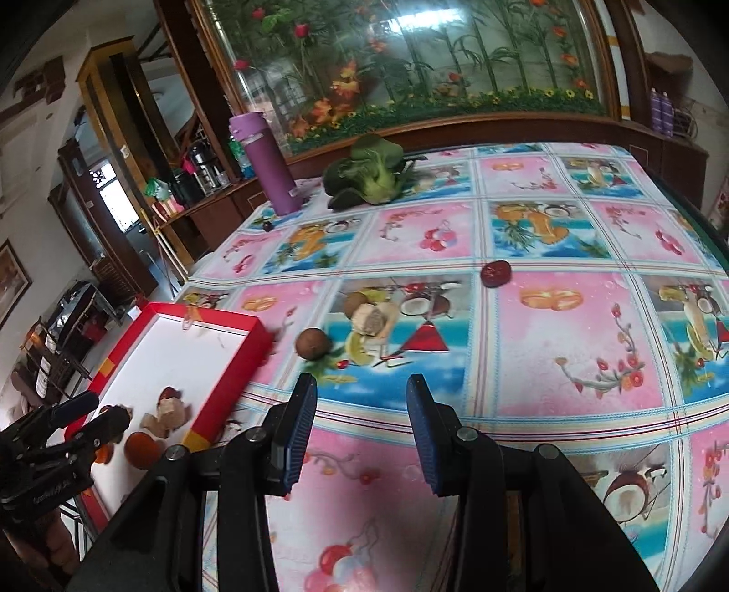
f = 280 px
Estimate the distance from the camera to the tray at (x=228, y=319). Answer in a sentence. The tray at (x=228, y=319) is at a depth of 25.8 centimeters.
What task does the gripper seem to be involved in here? It seems to be picking up small food items from the table and gathering them in a tray.
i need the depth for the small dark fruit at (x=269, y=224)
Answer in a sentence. The scene depth at the small dark fruit at (x=269, y=224) is 46.7 centimeters.
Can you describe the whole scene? A black two-fingered gripper faces a table covered with a colourful, fruit-patterned cloth, where a few food items and a bottle are set out. A shallow tray with small items in it is on the left, with part of another black gripper beside it. Behind the table are a large decorative panel of plants and flowers in a wooden frame and a room with dark wooden furniture.
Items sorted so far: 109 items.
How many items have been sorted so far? So far, 109 items have been sorted.
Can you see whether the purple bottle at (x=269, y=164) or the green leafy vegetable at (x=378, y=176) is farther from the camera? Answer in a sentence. Between the purple bottle at (x=269, y=164) and the green leafy vegetable at (x=378, y=176), the object deeper in the scene is the purple bottle.
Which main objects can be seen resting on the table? There is a leafy green vegetable, a tall purple bottle, a dark red date, a round brown item, a pale lumpy item and a red-edged white tray holding several small items.
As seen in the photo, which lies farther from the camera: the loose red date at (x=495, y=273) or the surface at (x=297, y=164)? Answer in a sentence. Out of the loose red date at (x=495, y=273) and the surface at (x=297, y=164), the one further from the camera is the surface at (x=297, y=164).
